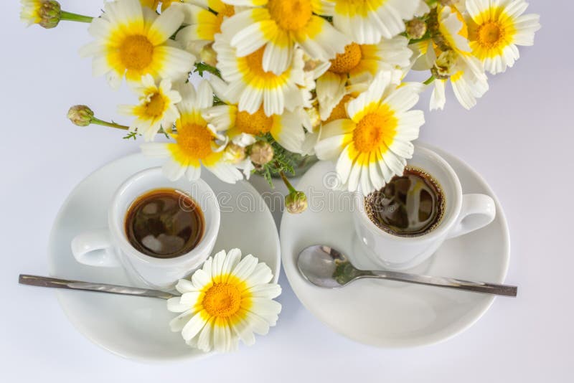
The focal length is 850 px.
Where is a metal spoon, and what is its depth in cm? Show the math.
Location: (344, 272)
Edge pixels: (297, 262), (514, 292)
Size in pixels = √((514 - 297)² + (292 - 262)²) = 219 px
Actual size ≈ 11.4 cm
Distance from the camera = focal length · actual size / size in pixels = 850 · 11.4 / 219 = 44.2 cm
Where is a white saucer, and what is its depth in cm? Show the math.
Location: (145, 313)
Edge pixels: (61, 303), (265, 206)
Size in pixels = √((265 - 61)² + (303 - 206)²) = 226 px
Actual size ≈ 11.8 cm
Distance from the camera = focal length · actual size / size in pixels = 850 · 11.8 / 226 = 44.4 cm
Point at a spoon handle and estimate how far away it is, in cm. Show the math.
Location: (91, 287)
Edge pixels: (18, 280), (174, 295)
Size in pixels = √((174 - 18)² + (295 - 280)²) = 157 px
Actual size ≈ 8.0 cm
Distance from the camera = focal length · actual size / size in pixels = 850 · 8.0 / 157 = 43.3 cm
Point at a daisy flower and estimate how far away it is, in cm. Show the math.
Location: (372, 135)
Edge pixels: (342, 185), (405, 86)
Size in pixels = √((405 - 342)² + (185 - 86)²) = 117 px
Actual size ≈ 4.9 cm
Distance from the camera = focal length · actual size / size in pixels = 850 · 4.9 / 117 = 35.6 cm
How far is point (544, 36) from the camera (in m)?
0.520
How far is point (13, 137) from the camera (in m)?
0.496
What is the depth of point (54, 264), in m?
0.441
